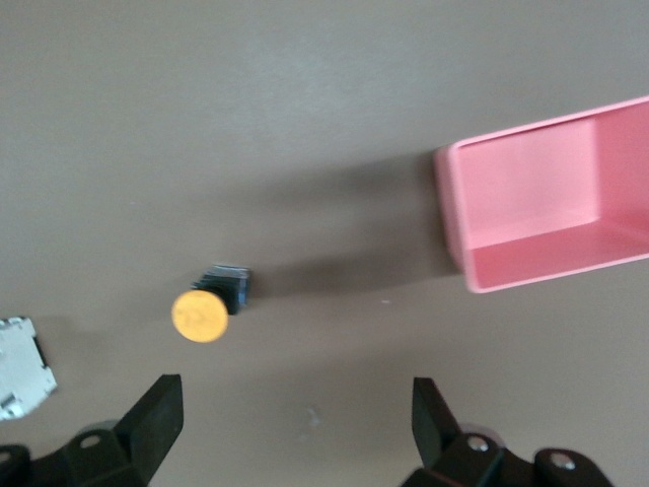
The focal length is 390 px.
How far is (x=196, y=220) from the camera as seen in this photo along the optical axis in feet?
1.112

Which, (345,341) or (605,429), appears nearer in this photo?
(345,341)

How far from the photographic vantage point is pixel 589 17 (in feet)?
0.970

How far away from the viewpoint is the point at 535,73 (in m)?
0.306

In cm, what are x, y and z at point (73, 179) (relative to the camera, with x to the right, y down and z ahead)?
(-21.5, -5.6, 32.9)

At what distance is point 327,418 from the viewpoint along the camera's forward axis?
394mm

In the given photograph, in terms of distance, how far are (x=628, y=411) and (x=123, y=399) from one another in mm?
506

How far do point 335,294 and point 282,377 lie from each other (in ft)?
0.331

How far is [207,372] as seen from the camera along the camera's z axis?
0.380m

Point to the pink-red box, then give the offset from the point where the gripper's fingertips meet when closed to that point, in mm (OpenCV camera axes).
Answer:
[548, 198], offset (199, -100, 168)

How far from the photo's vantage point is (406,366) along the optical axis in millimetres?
378

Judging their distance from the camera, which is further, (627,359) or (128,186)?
(627,359)

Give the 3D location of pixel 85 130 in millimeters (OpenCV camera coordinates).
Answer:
(-198, -94, 318)

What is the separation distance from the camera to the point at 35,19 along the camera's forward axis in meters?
0.297

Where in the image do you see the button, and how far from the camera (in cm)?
(198, 316), 27.8 cm

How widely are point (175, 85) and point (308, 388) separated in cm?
29.5

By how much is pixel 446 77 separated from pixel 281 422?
1.158 feet

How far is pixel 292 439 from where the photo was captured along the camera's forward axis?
0.401 metres

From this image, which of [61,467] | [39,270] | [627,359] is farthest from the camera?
[627,359]
